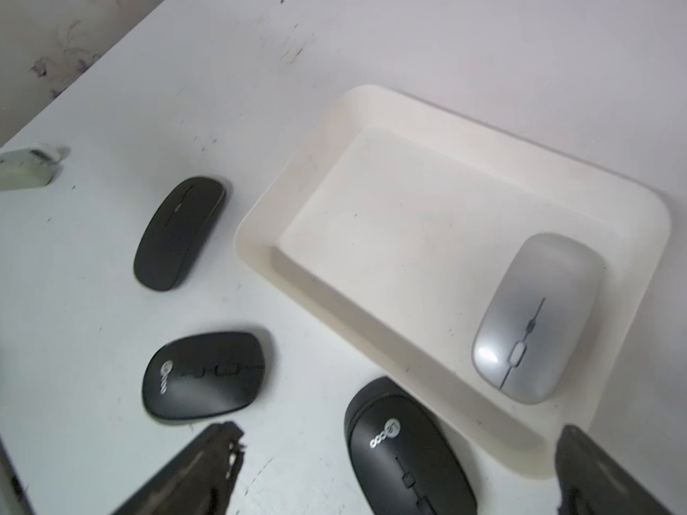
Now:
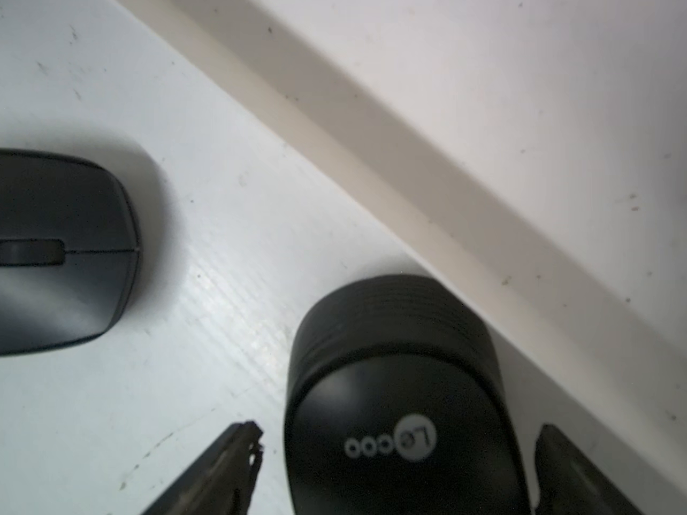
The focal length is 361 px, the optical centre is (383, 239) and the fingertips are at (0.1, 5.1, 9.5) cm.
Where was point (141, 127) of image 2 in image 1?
[265, 318]
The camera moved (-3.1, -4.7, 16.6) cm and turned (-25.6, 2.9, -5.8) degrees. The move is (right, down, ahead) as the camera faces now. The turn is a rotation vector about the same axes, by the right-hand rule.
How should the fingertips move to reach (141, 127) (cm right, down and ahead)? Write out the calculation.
Same point in image 1: (265, 318)
Lens distortion: small
With the camera's turn undone = (265, 318) rotated by (25.6, -2.9, 5.8) degrees = (244, 140)
Shift in x = 244 - 141 = 103 px
Pixels from centre = 244 - 383 = -139 px
Depth = (focal length * move right - pixels from centre * move ahead) / shift = (361 * (-3.1) - (-139) * 16.6) / 103 = (-1119.1 - (-2307.4)) / 103 = 1188.3 / 103 = 11.5 cm
Right of the camera ~ -7.7 cm
Down from the camera ~ -3.4 cm
Offset = (right, down, depth) - fingertips = (-7.7, -3.4, 11.5) - (0.1, 5.1, 9.5) = (-7.8, -8.5, 2.0) cm
Between the fingers? no
